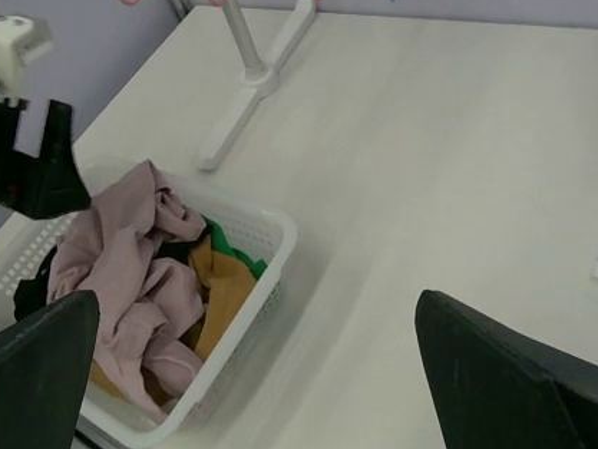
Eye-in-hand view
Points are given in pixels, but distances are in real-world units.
1. Distance, pixel (370, 344) to pixel (281, 326)? No need to be exact. Don't use digits.
Four inches
2. Is pixel (281, 326) nearer the camera than pixel (336, 436), or is it the reverse?
Pixel (336, 436)
3. Which is nearest the camera out of pixel (210, 181) and pixel (263, 409)?
Pixel (263, 409)
4. what is distance of pixel (383, 234) to the camera
No need to be exact. Don't use digits.
Twenty-six inches
5. Tell me the distance from the camera to pixel (161, 187). No need to be exact. Don't use digits.
Twenty-four inches
6. Guess how far pixel (370, 344) is from the lens. No need to be exact. Don't use digits.
Twenty-three inches
